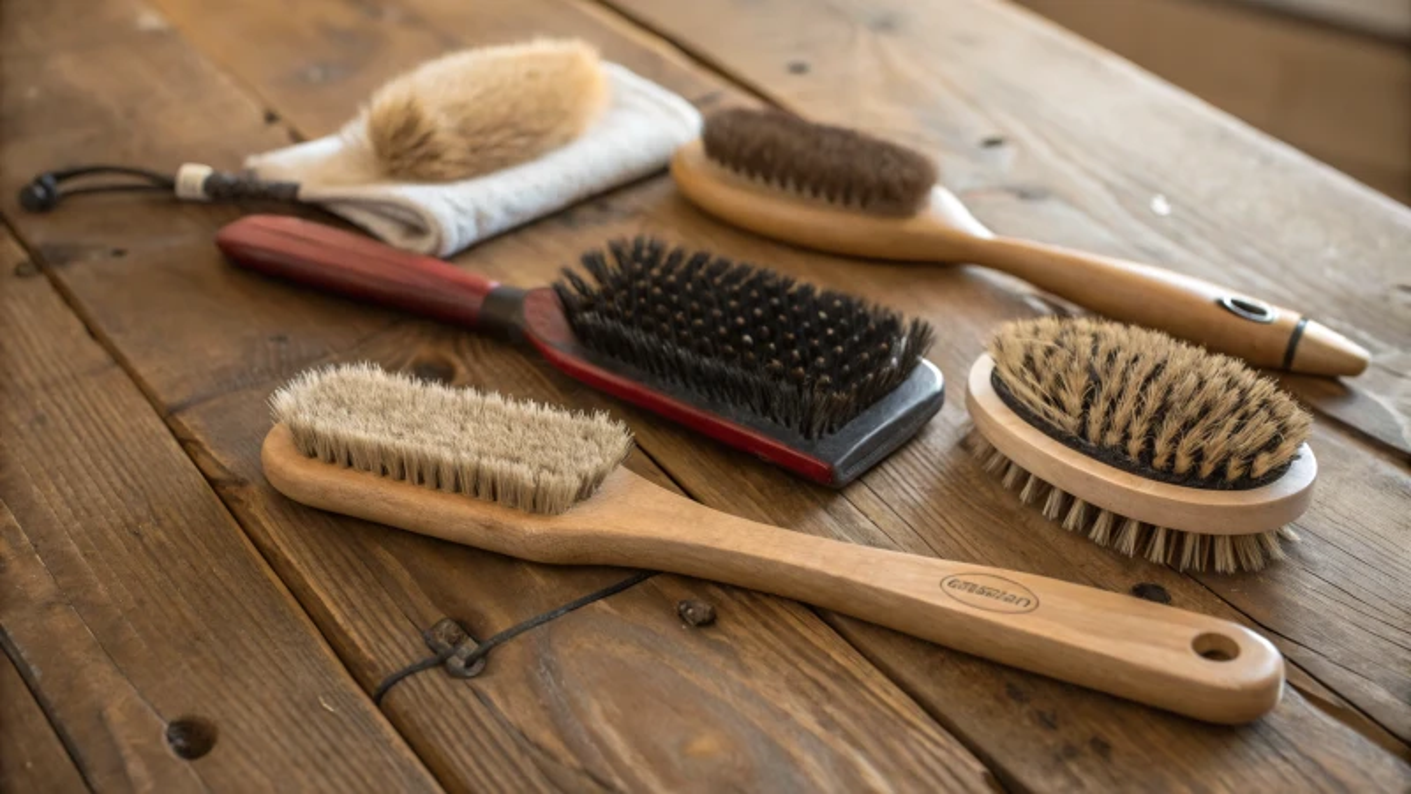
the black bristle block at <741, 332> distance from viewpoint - 50.9cm
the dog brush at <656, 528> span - 24.7cm
